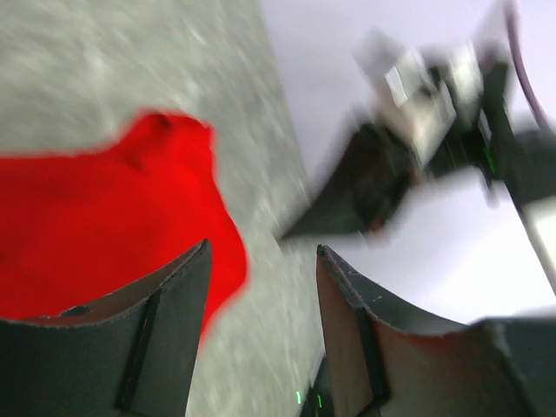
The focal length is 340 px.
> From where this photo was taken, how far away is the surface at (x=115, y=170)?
The surface at (x=115, y=170) appears at a camera distance of 24.7 centimeters.
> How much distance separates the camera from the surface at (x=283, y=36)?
The z-distance from the camera to the surface at (x=283, y=36) is 58.5 centimeters.
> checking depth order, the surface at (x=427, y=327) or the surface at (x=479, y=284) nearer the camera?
Depth-wise, of the surface at (x=427, y=327) and the surface at (x=479, y=284), the nearer is the surface at (x=427, y=327).
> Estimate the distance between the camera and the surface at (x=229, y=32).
The camera sees the surface at (x=229, y=32) at a depth of 46.3 centimeters.
